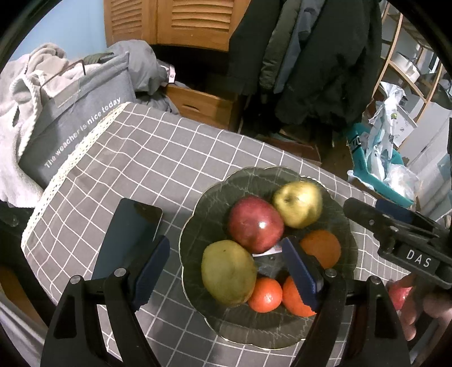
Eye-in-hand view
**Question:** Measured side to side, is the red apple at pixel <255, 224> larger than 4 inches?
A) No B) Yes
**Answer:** A

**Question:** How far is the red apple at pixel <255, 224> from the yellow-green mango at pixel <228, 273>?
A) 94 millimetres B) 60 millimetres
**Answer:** B

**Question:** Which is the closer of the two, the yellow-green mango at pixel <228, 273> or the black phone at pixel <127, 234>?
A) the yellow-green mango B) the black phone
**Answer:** A

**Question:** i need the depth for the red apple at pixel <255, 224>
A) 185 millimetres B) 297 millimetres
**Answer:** A

